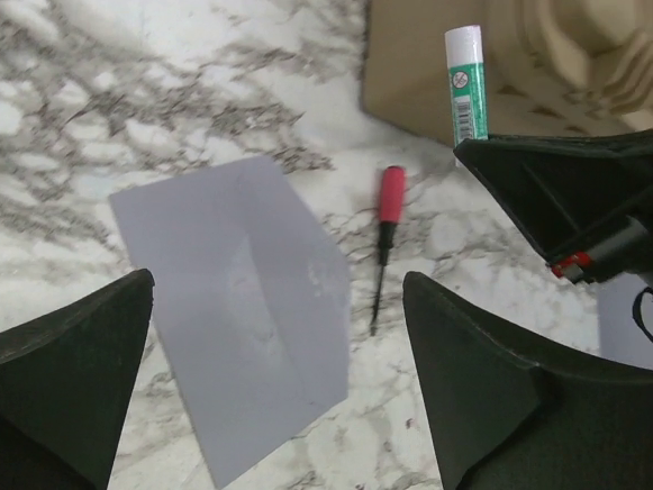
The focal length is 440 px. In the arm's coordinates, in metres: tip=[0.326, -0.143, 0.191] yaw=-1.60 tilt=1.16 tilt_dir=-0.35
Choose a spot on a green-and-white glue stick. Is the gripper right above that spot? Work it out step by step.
Green-and-white glue stick: pixel (464, 45)
Spot straight below the gripper: (130, 293)
Gap right in the picture ≈ 0.134 m
Gap up in the picture ≈ 0.141 m
Picture right, in the arm's axes = (cos(yaw), sin(yaw)) = (cos(-1.60), sin(-1.60)) = (-0.029, -1.000)
Picture up, in the arm's axes = (-sin(yaw), cos(yaw)) = (1.000, -0.029)
Move = gap right × picture right + gap up × picture up = 0.134 × (-0.029, -1.000) + 0.141 × (1.000, -0.029) = (0.137, -0.138) m
Goal = tip + move = (0.326, -0.143) + (0.137, -0.138) = (0.463, -0.281) m
Length of the move = √(0.137² + (-0.138)²) = 0.194 m
Lined up (within 0.02 m)? 0.194 ≥ 0.02, so no
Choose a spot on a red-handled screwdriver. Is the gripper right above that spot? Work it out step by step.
Red-handled screwdriver: pixel (395, 174)
Spot straight below the gripper: (130, 293)
Gap right in the picture ≈ 0.234 m
Gap up in the picture ≈ 0.116 m
Picture right, in the arm's axes = (cos(yaw), sin(yaw)) = (cos(-1.60), sin(-1.60)) = (-0.029, -1.000)
Picture up, in the arm's axes = (-sin(yaw), cos(yaw)) = (1.000, -0.029)
Move = gap right × picture right + gap up × picture up = 0.234 × (-0.029, -1.000) + 0.116 × (1.000, -0.029) = (0.109, -0.237) m
Goal = tip + move = (0.326, -0.143) + (0.109, -0.237) = (0.435, -0.380) m
Length of the move = √(0.109² + (-0.237)²) = 0.261 m
Lined up (within 0.02 m)? 0.261 ≥ 0.02, so no
